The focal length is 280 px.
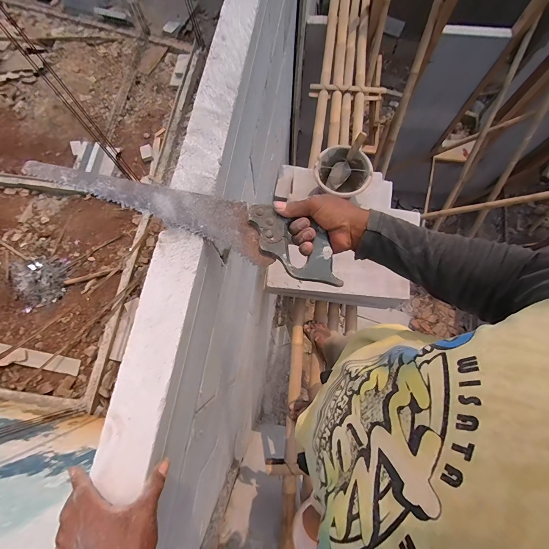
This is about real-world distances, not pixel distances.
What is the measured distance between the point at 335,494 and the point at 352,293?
102.5cm

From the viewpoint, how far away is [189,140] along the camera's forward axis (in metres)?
0.485

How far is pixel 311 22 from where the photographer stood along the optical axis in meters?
2.079

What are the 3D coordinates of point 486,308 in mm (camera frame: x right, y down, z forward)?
(263, 42, 347)

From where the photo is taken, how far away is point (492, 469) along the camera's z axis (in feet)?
0.478

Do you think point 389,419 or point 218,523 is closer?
point 389,419

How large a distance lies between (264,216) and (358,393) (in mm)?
264

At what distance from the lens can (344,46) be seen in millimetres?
1999

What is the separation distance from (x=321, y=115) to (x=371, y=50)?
90.0 cm

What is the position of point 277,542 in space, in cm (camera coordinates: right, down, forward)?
(1.5, 124.5, 130.0)

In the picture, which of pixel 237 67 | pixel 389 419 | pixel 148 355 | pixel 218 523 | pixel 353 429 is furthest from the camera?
pixel 218 523

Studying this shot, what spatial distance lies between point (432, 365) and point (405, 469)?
7.5 centimetres

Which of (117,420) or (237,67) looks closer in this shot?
(117,420)

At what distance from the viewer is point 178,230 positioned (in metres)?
0.436

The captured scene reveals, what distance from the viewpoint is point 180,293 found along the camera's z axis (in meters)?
0.418

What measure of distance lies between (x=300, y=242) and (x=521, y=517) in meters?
0.326

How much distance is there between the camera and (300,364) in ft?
4.582

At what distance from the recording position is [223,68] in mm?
526

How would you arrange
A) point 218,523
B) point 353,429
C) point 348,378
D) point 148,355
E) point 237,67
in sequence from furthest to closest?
point 218,523 > point 237,67 > point 148,355 > point 348,378 > point 353,429

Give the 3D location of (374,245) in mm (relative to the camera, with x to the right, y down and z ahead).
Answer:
(136, -39, 381)

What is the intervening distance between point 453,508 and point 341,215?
0.996 ft

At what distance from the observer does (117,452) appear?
36.2 centimetres

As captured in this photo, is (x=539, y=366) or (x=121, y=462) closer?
(x=539, y=366)
